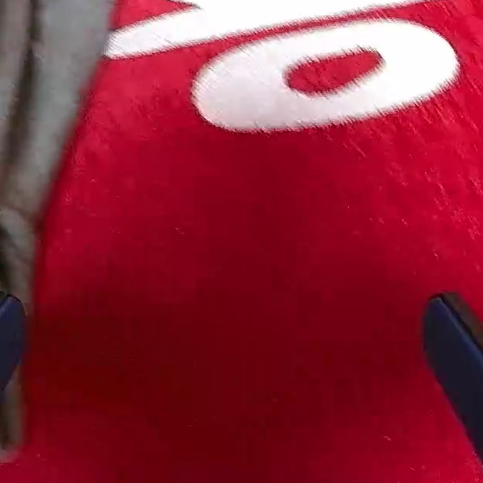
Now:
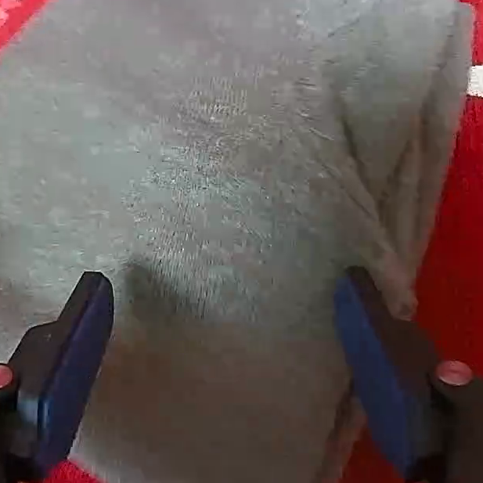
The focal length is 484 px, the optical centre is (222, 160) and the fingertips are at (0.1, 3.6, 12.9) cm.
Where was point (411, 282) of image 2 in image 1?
[31, 226]
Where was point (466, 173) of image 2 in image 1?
[99, 122]
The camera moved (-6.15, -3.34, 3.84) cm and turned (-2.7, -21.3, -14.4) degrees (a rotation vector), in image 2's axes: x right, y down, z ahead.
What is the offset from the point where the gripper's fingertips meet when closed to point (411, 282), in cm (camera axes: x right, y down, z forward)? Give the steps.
Same point in image 1: (31, 226)
Lens distortion: too large to triangulate
Depth by eye ≈ 14.3 cm
Right of the camera ≈ 6.1 cm
Down from the camera ≈ 3.9 cm
Offset = (right, down, depth) − fingertips = (6.1, 3.9, 14.3) − (0.1, 3.6, 12.9) = (6.0, 0.3, 1.4) cm
Between the fingers? no
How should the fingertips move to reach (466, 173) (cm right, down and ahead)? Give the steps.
Same point in image 1: (99, 122)
Lens distortion: too large to triangulate
Depth by eye ≈ 16.6 cm
Right of the camera ≈ 9.2 cm
Down from the camera ≈ 0.5 cm
Offset = (right, down, depth) − fingertips = (9.2, 0.5, 16.6) − (0.1, 3.6, 12.9) = (9.1, -3.1, 3.7) cm
Between the fingers? no
